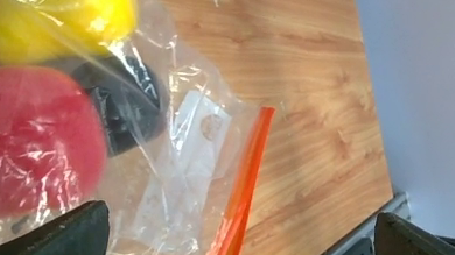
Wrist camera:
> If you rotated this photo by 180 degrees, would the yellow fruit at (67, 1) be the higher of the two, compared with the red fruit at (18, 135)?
no
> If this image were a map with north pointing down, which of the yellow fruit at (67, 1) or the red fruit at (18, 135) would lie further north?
the red fruit
